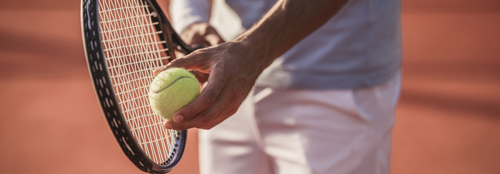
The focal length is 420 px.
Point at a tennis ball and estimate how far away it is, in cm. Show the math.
Pixel: (172, 91)
Edge pixels: (152, 109), (192, 73)
Span in pixels = √((192 - 152)² + (109 - 73)²) = 54 px
Physical span ≈ 6.6 cm
Depth = focal length · physical span / span in pixels = 420 · 6.6 / 54 = 51.3 cm
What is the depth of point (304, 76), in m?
0.630
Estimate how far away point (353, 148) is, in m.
0.646
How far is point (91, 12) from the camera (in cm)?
47.1
